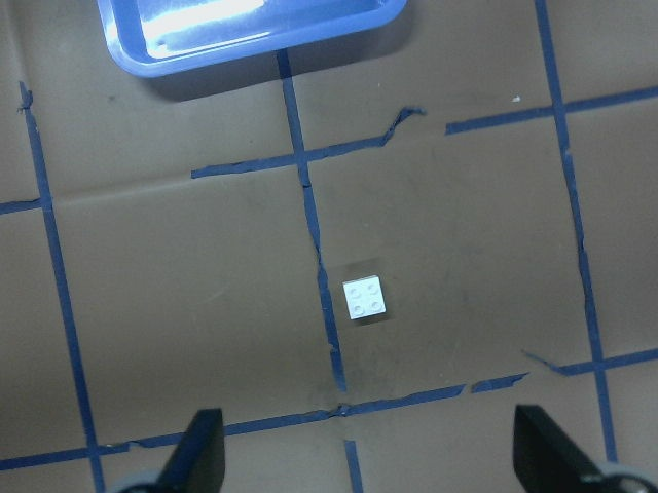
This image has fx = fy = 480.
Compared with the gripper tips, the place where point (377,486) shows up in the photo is lower.
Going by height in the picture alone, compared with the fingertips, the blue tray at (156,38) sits higher.
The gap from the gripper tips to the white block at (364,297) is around 25.9 cm.
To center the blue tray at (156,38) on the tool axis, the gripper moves 17.2 cm left and 21.6 cm up.
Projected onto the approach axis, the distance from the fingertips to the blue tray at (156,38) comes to 30.1 cm.
